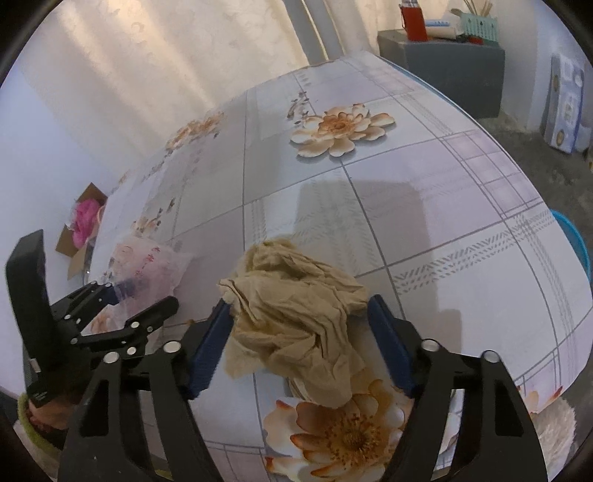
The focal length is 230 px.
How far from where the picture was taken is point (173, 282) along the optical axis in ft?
0.610

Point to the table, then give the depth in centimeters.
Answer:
[426, 230], 13.5 centimeters

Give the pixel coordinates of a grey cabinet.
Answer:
(453, 62)

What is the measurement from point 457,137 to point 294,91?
244 mm

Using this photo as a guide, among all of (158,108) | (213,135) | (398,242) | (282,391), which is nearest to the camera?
(282,391)

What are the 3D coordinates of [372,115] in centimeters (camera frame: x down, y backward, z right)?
(-13.6, -20.7, 7.2)

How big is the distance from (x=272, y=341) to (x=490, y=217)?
0.160m

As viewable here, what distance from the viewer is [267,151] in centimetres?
23.3

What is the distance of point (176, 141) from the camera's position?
37.7 centimetres

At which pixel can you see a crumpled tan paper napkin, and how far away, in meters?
[296,315], 0.107 meters

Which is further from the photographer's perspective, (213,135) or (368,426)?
(213,135)

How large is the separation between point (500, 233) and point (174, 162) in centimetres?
42.4

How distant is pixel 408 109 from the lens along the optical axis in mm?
197

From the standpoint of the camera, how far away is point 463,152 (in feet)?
0.498

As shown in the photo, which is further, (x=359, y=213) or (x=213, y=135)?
(x=213, y=135)

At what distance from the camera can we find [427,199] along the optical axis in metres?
0.145

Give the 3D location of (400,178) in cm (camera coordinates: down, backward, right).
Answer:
(-5.2, -16.1, 7.4)

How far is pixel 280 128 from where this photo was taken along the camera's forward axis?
24.8cm

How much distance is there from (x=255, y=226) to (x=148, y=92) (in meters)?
0.959

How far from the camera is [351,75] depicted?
0.881 feet
